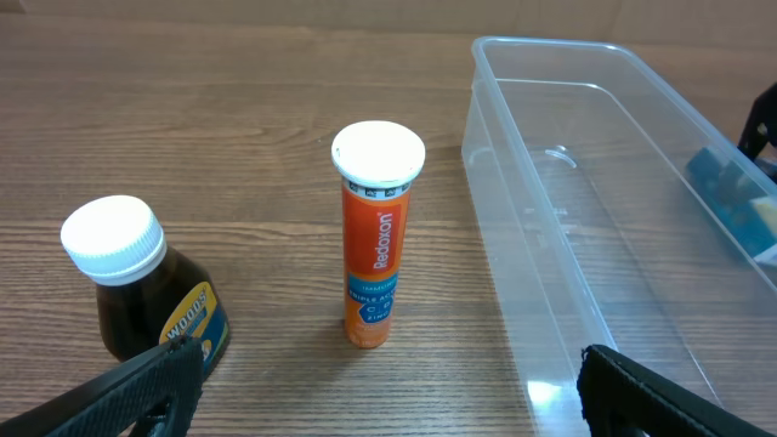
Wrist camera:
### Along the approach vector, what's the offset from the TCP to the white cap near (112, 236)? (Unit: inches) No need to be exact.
2 inches

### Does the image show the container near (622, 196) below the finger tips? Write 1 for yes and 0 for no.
0

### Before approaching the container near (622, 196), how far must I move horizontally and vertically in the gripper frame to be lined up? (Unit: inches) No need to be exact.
7 inches to the right, then 2 inches down

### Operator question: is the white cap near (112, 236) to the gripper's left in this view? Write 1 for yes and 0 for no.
1

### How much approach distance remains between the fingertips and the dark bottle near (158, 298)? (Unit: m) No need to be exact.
0.06 meters

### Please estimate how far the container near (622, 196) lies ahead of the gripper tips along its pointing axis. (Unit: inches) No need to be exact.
9 inches

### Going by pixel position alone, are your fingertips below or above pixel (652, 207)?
below

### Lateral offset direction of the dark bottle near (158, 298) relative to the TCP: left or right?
left

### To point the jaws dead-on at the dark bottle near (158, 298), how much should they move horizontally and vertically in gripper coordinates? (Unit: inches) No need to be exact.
4 inches to the left and 1 inch down

